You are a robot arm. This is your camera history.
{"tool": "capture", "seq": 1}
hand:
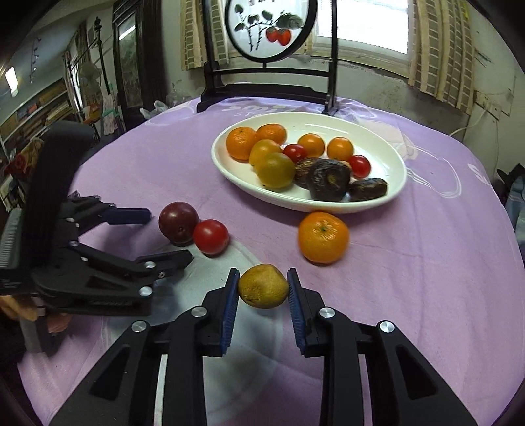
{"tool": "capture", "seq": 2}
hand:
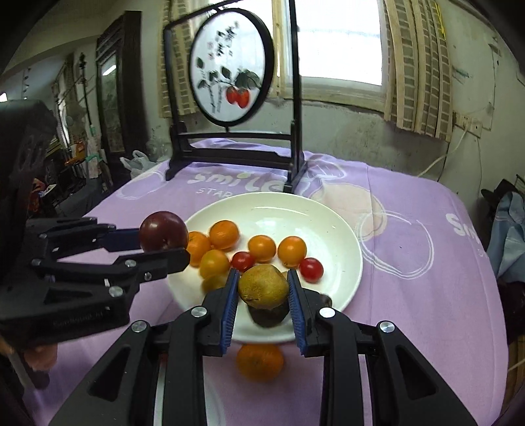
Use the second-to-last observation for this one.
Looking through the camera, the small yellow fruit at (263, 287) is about 0.10 m away.
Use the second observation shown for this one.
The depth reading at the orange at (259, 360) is 0.15 m.
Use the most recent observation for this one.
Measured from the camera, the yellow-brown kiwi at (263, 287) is 0.10 m away.
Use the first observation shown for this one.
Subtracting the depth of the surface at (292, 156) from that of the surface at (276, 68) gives 0.15 m.
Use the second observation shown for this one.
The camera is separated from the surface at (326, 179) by 0.43 m.
